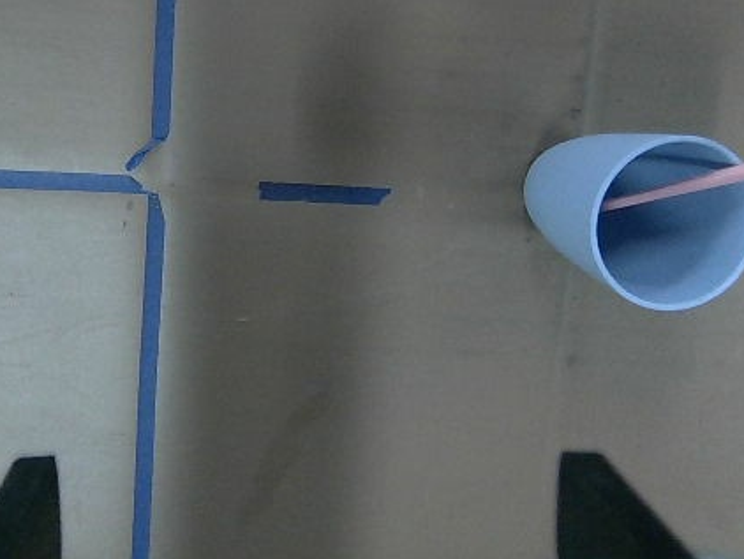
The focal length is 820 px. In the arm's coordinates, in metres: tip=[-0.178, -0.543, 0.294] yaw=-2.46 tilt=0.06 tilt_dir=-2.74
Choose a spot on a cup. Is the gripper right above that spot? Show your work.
Cup: at (674, 253)
Going straight down, the gripper lands at: (241, 207)
Offset right in the image ≈ 0.213 m
Offset up in the image ≈ -0.017 m
Image right, in the arm's axes = (cos(yaw), sin(yaw)) = (cos(-2.46), sin(-2.46)) = (-0.777, -0.630)
Image up, in the arm's axes = (-sin(yaw), cos(yaw)) = (0.630, -0.777)
Move = offset right × image right + offset up × image up = 0.213 × (-0.777, -0.630) + (-0.017) × (0.630, -0.777) = (-0.176, -0.121) m
New position = tip + move = (-0.178, -0.543) + (-0.176, -0.121) = (-0.354, -0.664) m
Distance to move = √((-0.176)² + (-0.121)²) = 0.214 m
Lined up (within 0.02 m)? 0.214 ≥ 0.02, so no
